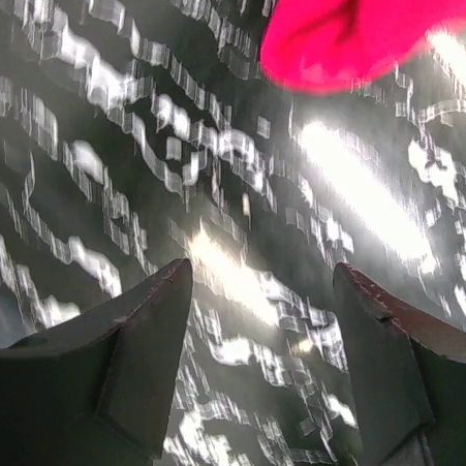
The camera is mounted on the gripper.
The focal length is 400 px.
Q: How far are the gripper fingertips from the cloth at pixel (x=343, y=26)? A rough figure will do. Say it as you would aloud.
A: Eight inches.
